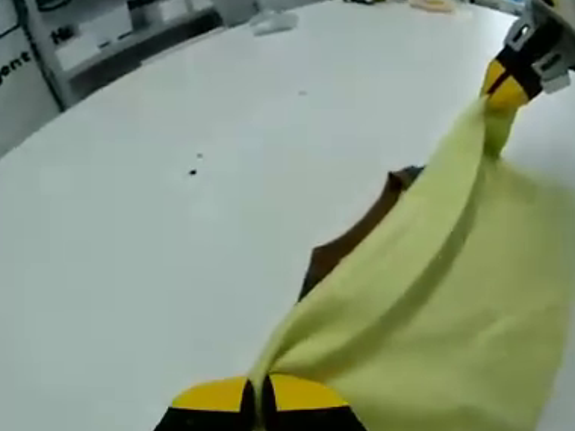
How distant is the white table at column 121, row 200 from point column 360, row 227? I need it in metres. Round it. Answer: 0.27
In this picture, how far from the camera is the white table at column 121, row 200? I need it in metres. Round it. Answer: 0.35
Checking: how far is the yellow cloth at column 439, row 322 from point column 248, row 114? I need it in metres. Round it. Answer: 0.38
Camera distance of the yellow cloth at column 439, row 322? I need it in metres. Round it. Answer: 0.18
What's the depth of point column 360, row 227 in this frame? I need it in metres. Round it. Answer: 0.27
